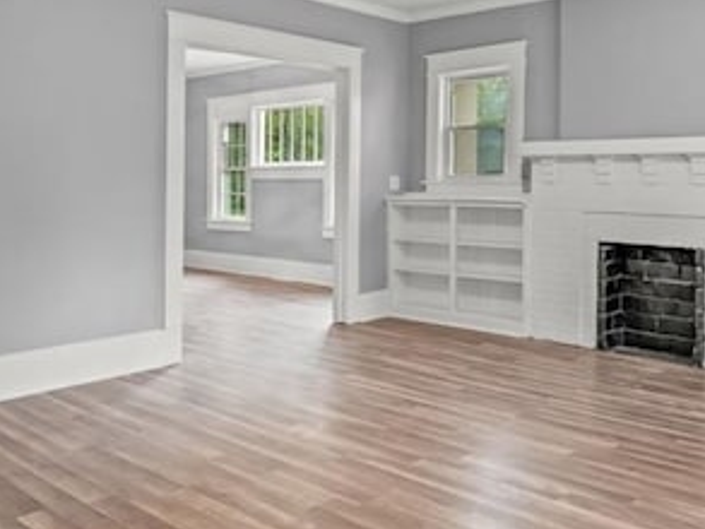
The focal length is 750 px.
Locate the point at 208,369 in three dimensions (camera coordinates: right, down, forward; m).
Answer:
(-0.91, 0.66, 4.95)

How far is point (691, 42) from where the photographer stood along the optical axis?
497cm

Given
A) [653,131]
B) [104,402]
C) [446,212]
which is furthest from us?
[446,212]

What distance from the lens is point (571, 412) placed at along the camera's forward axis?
3969 millimetres

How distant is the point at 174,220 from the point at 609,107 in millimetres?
3281

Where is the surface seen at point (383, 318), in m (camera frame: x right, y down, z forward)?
(0.30, 0.48, 6.84)

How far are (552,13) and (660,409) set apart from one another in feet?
11.2

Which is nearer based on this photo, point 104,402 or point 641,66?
point 104,402

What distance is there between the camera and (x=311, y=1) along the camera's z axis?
5.94 metres

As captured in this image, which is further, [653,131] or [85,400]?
[653,131]

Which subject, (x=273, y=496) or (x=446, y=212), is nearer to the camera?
(x=273, y=496)

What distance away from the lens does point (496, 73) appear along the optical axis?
632 cm

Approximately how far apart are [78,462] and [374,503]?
1340 mm

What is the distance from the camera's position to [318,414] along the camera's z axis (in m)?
3.97

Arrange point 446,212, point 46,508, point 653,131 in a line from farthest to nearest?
point 446,212 > point 653,131 > point 46,508

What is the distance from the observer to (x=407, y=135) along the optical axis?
697cm

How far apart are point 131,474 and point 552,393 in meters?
2.36

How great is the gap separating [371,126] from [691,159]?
280cm

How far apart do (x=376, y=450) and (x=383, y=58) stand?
4.22 meters

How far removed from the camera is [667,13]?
5.07 meters

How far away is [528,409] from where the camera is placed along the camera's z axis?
4024mm

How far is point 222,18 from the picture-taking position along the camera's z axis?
527 cm

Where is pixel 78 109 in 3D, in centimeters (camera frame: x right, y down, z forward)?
(-164, -95, 455)
